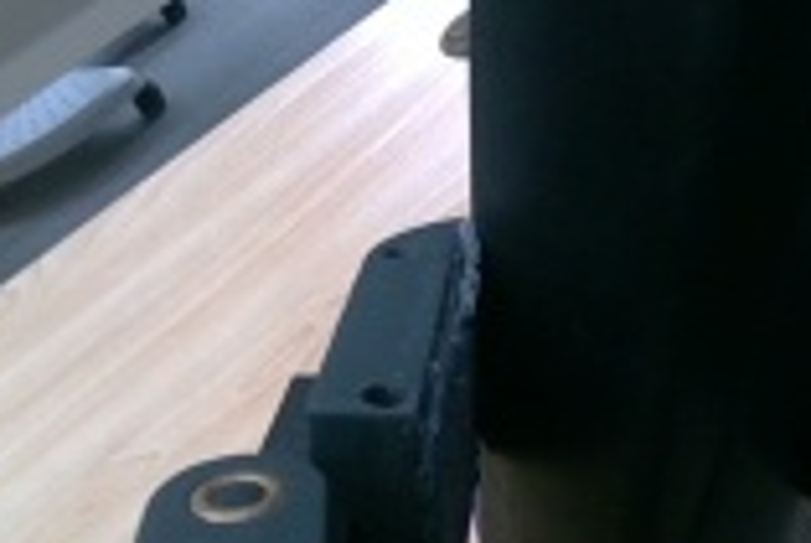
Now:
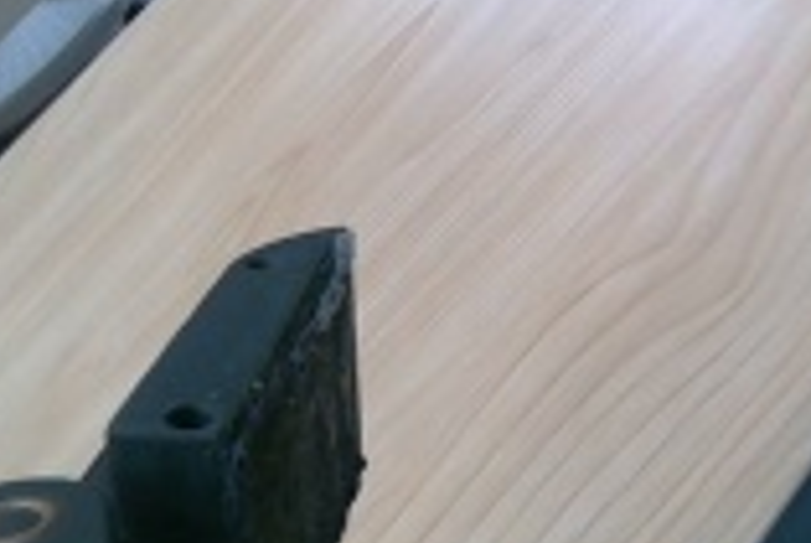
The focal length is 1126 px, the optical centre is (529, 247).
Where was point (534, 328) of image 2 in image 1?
hidden
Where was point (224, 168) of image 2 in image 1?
[286, 294]
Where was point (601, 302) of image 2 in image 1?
hidden
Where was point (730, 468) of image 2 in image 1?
out of view
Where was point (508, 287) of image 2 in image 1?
hidden
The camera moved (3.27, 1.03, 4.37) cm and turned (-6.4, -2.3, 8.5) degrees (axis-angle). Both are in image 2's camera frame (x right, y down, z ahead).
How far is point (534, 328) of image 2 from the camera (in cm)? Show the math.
Match in image 1: hidden, so can't triangulate
Depth by eye ~ 29.5 cm
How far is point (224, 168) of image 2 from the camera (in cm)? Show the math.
Match in image 1: (286, 294)
Lens distortion: small
With the camera's turn undone = (286, 294) rotated by (6.4, 2.3, -8.5) degrees = (333, 200)
Shift in x = 333 - 224 = 109 px
Pixels from centre = 333 - 529 = -196 px
Depth = (focal length * move right - pixels from centre * move ahead) / shift = (1126 * 3.27 - (-196) * 4.37) / 109 = (3682.02 - (-856.52)) / 109 = 4538.54 / 109 = 41.6 cm
